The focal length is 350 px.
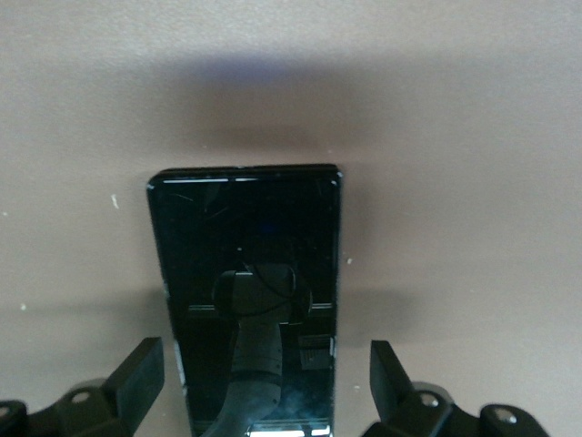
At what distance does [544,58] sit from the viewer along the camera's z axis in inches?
4.89

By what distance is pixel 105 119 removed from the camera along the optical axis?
0.12m

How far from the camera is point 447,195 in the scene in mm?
143

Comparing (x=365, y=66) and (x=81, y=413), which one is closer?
(x=81, y=413)

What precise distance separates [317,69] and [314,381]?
13.1cm

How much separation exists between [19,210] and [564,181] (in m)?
0.22

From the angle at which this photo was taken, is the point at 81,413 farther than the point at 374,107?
No

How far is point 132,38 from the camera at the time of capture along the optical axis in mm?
115

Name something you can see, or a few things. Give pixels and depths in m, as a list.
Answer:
- phone (245,264): 0.137 m

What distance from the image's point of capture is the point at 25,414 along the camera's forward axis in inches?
4.10

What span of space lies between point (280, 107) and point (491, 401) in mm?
192

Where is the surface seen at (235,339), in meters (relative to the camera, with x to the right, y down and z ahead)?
(-0.025, 0.050, 0.149)

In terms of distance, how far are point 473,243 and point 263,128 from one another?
10.2 centimetres

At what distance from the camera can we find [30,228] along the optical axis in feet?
0.46

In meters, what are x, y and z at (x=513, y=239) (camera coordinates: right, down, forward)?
(0.096, 0.009, 0.153)

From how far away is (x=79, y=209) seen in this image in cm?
13.7

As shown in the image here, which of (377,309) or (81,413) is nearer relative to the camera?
(81,413)

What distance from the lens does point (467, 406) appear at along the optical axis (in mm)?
193
